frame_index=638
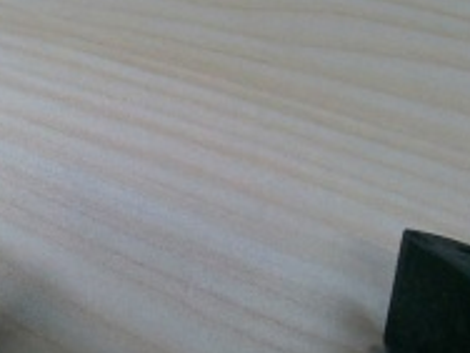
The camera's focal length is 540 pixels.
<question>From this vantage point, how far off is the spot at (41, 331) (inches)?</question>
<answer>3.7 inches.</answer>
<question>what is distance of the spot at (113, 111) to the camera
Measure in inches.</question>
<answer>5.0 inches.</answer>
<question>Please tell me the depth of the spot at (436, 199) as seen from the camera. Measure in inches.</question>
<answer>5.0 inches.</answer>
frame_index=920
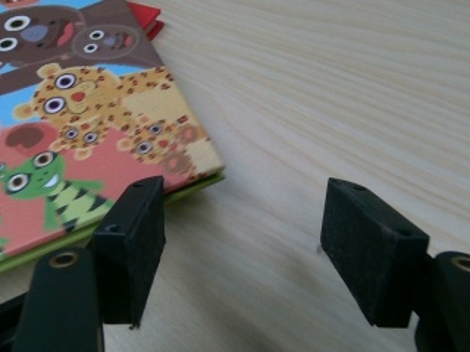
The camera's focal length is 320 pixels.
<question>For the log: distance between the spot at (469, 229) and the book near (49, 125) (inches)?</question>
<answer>6.6 inches.</answer>
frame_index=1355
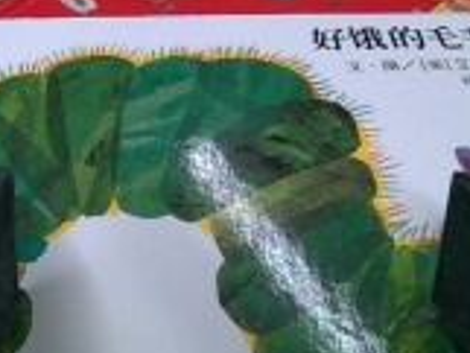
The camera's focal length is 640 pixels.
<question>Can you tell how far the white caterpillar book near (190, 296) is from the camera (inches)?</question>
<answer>4.2 inches.</answer>
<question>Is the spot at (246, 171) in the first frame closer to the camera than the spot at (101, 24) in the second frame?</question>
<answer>Yep.</answer>
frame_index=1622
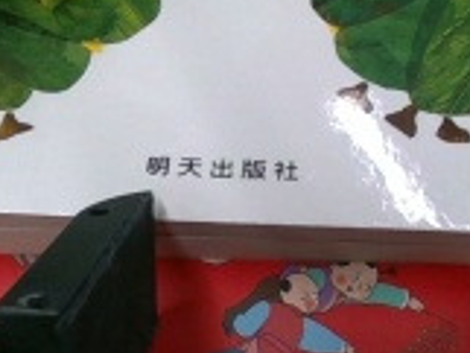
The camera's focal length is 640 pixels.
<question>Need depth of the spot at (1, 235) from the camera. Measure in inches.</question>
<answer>3.8 inches.</answer>
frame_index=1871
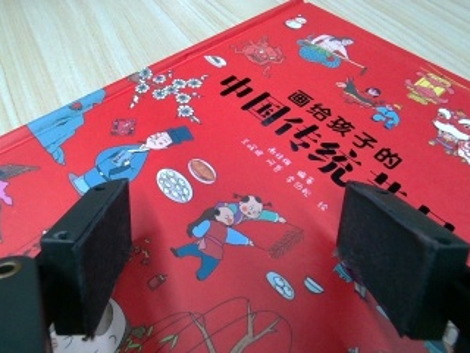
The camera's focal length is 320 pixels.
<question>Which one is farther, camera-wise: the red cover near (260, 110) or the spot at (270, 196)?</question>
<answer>The red cover near (260, 110).</answer>
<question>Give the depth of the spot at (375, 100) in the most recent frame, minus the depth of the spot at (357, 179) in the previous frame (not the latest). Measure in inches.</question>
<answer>2.3 inches.</answer>
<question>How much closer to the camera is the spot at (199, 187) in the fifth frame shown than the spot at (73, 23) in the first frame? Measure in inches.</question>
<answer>0.9 inches.</answer>
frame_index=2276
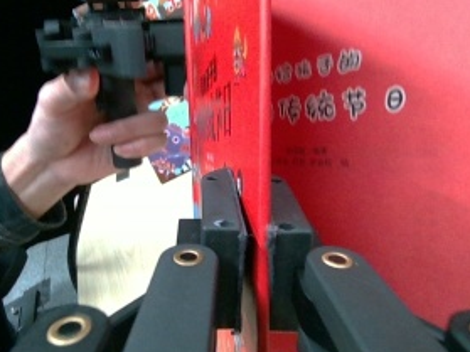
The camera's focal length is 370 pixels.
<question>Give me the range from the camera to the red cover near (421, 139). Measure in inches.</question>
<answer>7.5 inches.</answer>
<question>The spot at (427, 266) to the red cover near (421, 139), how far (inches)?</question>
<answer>2.5 inches.</answer>
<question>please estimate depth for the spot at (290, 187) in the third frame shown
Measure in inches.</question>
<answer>4.8 inches.</answer>
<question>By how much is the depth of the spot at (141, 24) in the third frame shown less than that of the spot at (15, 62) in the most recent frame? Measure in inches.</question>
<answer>35.1 inches.</answer>
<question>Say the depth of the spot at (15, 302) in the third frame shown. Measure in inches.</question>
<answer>4.0 inches.</answer>
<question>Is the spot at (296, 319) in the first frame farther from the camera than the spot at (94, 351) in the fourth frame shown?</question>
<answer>Yep.</answer>
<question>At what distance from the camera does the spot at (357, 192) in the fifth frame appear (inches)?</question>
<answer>3.4 inches.</answer>
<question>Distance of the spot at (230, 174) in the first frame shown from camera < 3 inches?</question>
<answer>Nope.</answer>
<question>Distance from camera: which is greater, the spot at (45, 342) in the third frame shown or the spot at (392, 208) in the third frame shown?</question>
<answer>The spot at (392, 208) in the third frame shown.</answer>
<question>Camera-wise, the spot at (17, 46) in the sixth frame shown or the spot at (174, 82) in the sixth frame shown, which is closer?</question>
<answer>The spot at (174, 82) in the sixth frame shown.</answer>
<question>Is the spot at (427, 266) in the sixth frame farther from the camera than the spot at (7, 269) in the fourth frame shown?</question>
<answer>Yep.</answer>
